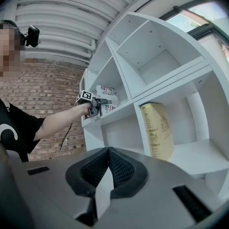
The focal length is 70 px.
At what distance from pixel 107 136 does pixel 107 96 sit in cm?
57.6

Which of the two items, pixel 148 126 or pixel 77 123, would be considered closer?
pixel 148 126

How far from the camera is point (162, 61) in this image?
1.075 ft

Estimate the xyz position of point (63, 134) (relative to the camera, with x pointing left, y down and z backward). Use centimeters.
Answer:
(60.8, 23.8, -67.2)

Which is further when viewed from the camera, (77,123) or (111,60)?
(77,123)

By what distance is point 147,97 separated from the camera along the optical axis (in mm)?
207

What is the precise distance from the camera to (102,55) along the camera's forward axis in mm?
542

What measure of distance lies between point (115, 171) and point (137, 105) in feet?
0.679

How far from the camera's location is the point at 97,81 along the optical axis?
513 millimetres

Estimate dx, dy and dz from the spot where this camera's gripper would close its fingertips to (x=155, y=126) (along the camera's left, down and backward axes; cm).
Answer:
(-14.6, -1.4, -9.0)

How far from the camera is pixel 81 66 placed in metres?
1.135

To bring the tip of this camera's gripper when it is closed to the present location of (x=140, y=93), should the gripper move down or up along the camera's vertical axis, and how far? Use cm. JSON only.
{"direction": "up", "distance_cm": 12.5}

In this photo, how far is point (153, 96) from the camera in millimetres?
192

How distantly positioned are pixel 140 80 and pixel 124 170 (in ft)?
1.431

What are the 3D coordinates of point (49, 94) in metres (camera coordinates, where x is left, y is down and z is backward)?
(0.857, -0.270, -0.657)

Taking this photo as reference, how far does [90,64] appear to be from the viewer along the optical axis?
0.622 meters

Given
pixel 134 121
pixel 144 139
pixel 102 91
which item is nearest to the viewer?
pixel 144 139

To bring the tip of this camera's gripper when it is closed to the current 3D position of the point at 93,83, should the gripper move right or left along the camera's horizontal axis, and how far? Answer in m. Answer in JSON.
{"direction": "left", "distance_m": 0.160}

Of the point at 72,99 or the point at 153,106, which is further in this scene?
the point at 72,99

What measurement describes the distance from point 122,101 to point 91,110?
12.72 inches

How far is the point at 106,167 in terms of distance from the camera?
95 mm

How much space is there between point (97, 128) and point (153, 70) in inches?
32.43

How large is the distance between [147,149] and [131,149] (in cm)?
45.2

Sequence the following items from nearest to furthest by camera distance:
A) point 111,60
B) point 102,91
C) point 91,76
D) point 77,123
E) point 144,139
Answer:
point 144,139
point 111,60
point 102,91
point 91,76
point 77,123

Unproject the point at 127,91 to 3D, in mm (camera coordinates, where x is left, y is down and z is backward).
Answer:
(-53, -94, -268)

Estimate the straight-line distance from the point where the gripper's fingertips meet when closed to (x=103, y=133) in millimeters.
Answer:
847

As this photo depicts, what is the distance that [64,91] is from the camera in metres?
0.806
